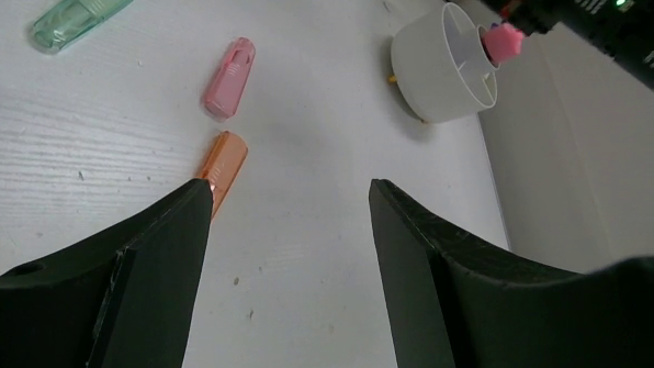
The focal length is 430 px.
> If the white cup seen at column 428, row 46 slid a bit leftward in the camera's view, would the room between it and the gripper become smaller or larger?
A: smaller
B: larger
A: smaller
> After mirroring the image left-to-right, on which side of the gripper, left or right, would the white cup sit?
A: right
B: left
B: left
